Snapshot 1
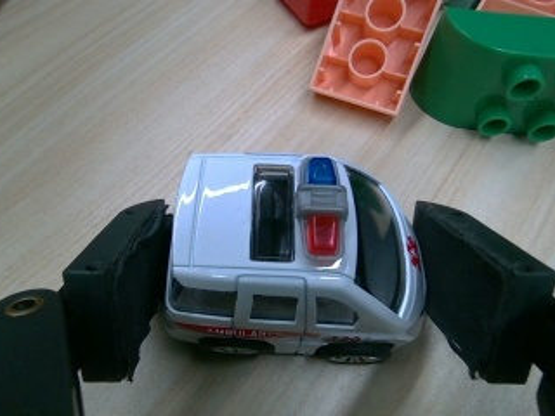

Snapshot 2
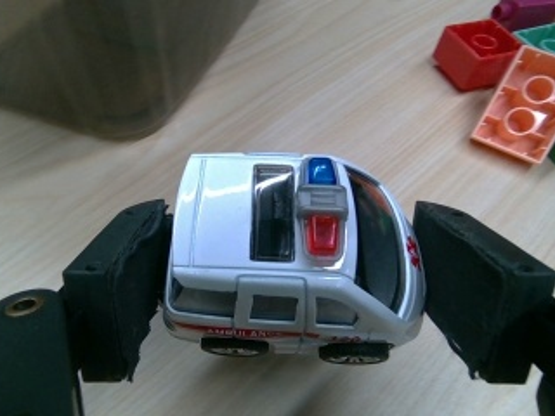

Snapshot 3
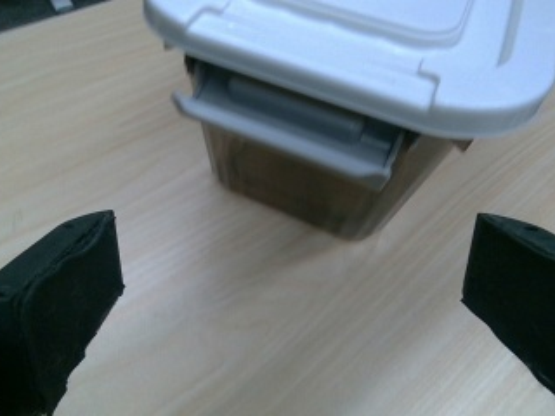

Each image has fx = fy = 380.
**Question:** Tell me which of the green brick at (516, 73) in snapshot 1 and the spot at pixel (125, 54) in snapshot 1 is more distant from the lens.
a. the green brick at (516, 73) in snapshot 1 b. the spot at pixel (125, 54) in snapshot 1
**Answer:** b

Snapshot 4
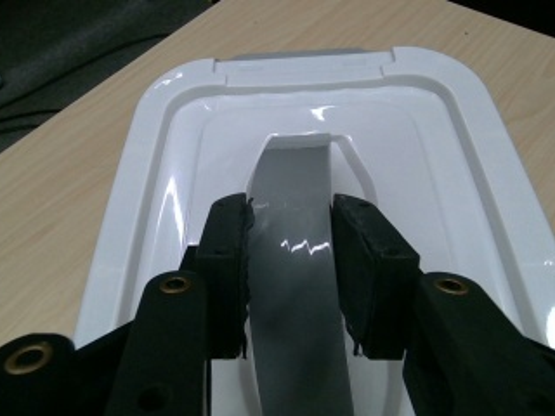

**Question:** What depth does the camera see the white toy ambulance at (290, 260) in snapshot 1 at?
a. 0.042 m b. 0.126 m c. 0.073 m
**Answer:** c

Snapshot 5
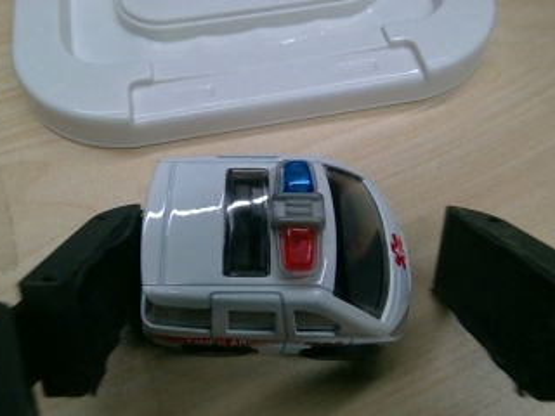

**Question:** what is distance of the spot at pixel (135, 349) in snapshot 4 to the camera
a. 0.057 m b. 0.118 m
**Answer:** a

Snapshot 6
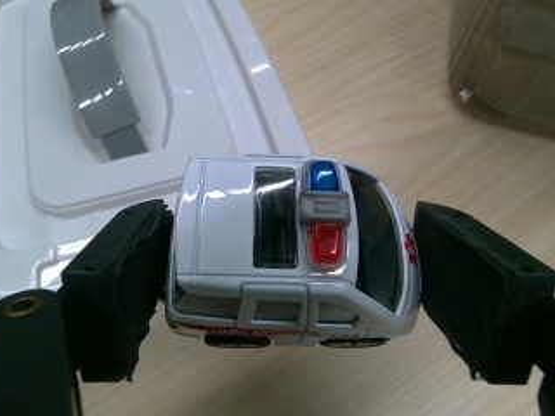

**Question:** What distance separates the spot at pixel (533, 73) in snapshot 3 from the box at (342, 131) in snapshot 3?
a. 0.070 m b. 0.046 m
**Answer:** a

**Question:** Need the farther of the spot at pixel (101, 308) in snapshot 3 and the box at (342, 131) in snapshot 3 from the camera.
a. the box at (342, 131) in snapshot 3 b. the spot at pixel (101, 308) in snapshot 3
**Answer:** a

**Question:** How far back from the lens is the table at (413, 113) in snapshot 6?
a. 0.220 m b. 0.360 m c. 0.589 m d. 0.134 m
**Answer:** a

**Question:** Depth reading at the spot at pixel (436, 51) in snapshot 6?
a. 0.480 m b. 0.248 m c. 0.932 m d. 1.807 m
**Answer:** b

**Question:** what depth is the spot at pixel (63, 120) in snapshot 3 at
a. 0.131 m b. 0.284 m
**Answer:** b

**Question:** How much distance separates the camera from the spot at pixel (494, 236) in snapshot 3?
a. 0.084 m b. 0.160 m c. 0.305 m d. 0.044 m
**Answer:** a

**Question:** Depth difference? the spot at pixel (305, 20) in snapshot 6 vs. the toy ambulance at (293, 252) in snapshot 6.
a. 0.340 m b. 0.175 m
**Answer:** b

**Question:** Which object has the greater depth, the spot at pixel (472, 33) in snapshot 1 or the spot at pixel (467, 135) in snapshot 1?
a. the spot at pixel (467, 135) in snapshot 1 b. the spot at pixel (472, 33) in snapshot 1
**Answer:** a

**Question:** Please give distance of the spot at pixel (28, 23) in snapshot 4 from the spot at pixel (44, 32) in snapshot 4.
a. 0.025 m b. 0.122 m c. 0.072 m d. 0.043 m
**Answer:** b

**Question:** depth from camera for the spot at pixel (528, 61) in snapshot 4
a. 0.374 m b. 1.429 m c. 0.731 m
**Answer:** a

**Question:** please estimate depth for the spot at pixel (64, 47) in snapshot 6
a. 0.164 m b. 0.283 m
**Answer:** a

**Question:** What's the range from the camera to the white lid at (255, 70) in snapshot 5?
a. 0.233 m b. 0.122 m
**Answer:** b

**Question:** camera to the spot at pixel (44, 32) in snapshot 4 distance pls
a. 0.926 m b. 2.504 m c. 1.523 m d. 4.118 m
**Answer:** c

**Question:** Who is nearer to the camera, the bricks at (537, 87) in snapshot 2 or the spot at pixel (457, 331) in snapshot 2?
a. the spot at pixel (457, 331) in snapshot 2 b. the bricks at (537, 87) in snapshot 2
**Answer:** a

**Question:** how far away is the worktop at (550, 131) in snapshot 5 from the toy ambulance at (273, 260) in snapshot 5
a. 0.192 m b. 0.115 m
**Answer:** b

